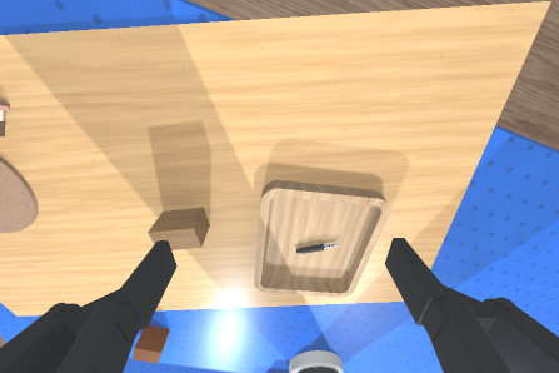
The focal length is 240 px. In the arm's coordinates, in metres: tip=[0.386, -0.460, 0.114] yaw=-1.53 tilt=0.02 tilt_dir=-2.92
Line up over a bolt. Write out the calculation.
Bolt: at (0, 115)
Spot straight below the gripper: (279, 165)
Offset right in the picture ≈ -0.202 m
Offset up in the picture ≈ 0.043 m
Picture right, in the arm's axes = (cos(yaw), sin(yaw)) = (cos(-1.53), sin(-1.53)) = (0.041, -0.999)
Picture up, in the arm's axes = (-sin(yaw), cos(yaw)) = (0.999, 0.041)
Move = offset right × picture right + offset up × picture up = -0.202 × (0.041, -0.999) + 0.043 × (0.999, 0.041) = (0.035, 0.204) m
New position = tip + move = (0.386, -0.460) + (0.035, 0.204) = (0.421, -0.256) m
Distance to move = √(0.035² + 0.204²) = 0.207 m
Lined up to begin with (within 0.02 m)? 0.207 ≥ 0.02, so no
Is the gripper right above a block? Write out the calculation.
Block: at (181, 228)
Spot straight below the gripper: (279, 165)
Offset right in the picture ≈ -0.083 m
Offset up in the picture ≈ -0.041 m
Picture right, in the arm's axes = (cos(yaw), sin(yaw)) = (cos(-1.53), sin(-1.53)) = (0.041, -0.999)
Picture up, in the arm's axes = (-sin(yaw), cos(yaw)) = (0.999, 0.041)
Move = offset right × picture right + offset up × picture up = -0.083 × (0.041, -0.999) + (-0.041) × (0.999, 0.041) = (-0.044, 0.081) m
New position = tip + move = (0.386, -0.460) + (-0.044, 0.081) = (0.342, -0.379) m
Distance to move = √((-0.044)² + 0.081²) = 0.092 m
Lined up (within 0.02 m)? 0.092 ≥ 0.02, so no
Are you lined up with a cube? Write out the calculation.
Cube: at (150, 344)
Spot straight below the gripper: (279, 165)
Offset right in the picture ≈ -0.178 m
Offset up in the picture ≈ -0.243 m
Picture right, in the arm's axes = (cos(yaw), sin(yaw)) = (cos(-1.53), sin(-1.53)) = (0.041, -0.999)
Picture up, in the arm's axes = (-sin(yaw), cos(yaw)) = (0.999, 0.041)
Move = offset right × picture right + offset up × picture up = -0.178 × (0.041, -0.999) + (-0.243) × (0.999, 0.041) = (-0.250, 0.168) m
New position = tip + move = (0.386, -0.460) + (-0.250, 0.168) = (0.136, -0.292) m
Distance to move = √((-0.250)² + 0.168²) = 0.301 m
Lined up (within 0.02 m)? 0.301 ≥ 0.02, so no
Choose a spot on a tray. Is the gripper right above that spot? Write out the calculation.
Tray: at (315, 229)
Spot straight below the gripper: (279, 165)
Offset right in the picture ≈ 0.036 m
Offset up in the picture ≈ -0.067 m
Picture right, in the arm's axes = (cos(yaw), sin(yaw)) = (cos(-1.53), sin(-1.53)) = (0.041, -0.999)
Picture up, in the arm's axes = (-sin(yaw), cos(yaw)) = (0.999, 0.041)
Move = offset right × picture right + offset up × picture up = 0.036 × (0.041, -0.999) + (-0.067) × (0.999, 0.041) = (-0.065, -0.039) m
New position = tip + move = (0.386, -0.460) + (-0.065, -0.039) = (0.321, -0.499) m
Distance to move = √((-0.065)² + (-0.039)²) = 0.076 m
Lined up (within 0.02 m)? 0.076 ≥ 0.02, so no
